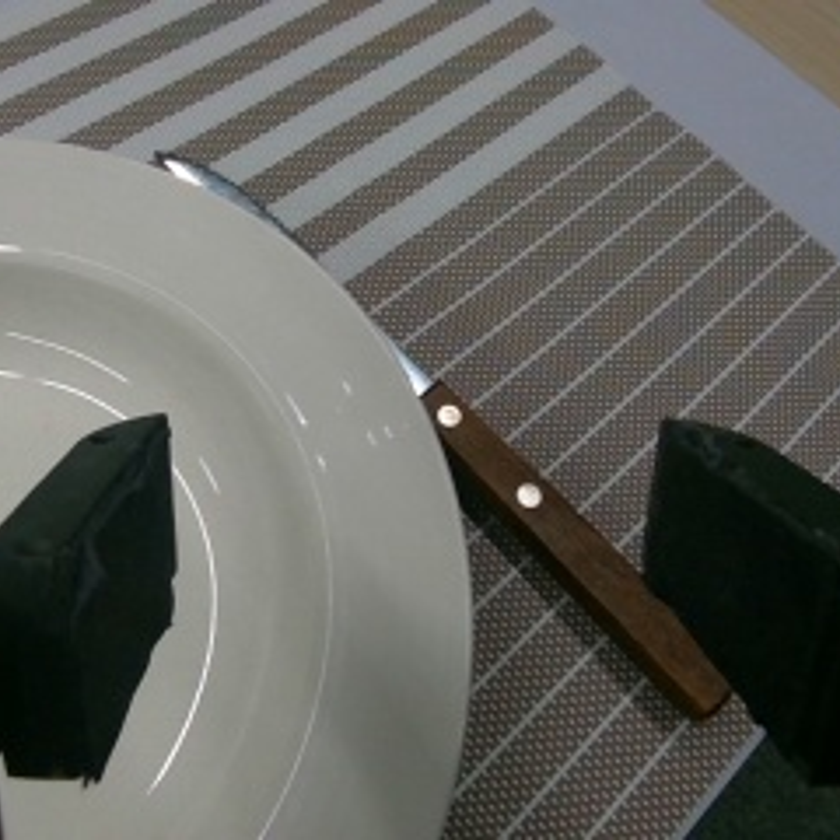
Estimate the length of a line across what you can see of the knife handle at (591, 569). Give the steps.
Real size ~ 9.7 cm
Endpoints: (426, 392), (720, 706)
Size in pixels = sqrt((720 - 426)**2 + (706 - 392)**2) = 430 px
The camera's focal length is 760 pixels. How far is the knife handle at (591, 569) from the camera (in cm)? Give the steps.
Depth = focal length * real size / size in pixels = 760 * 9.7 / 430 = 17.1 cm
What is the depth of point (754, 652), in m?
0.078
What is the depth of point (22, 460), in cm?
17.5
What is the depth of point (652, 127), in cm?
24.9
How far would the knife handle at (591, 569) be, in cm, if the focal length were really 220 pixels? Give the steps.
Depth = focal length * real size / size in pixels = 220 * 9.7 / 430 = 5.0 cm
